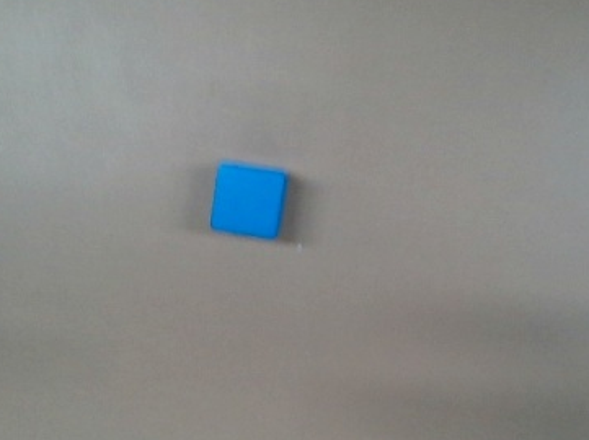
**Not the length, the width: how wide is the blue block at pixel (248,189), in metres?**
0.051 m

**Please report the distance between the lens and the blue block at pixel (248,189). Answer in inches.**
18.6 in

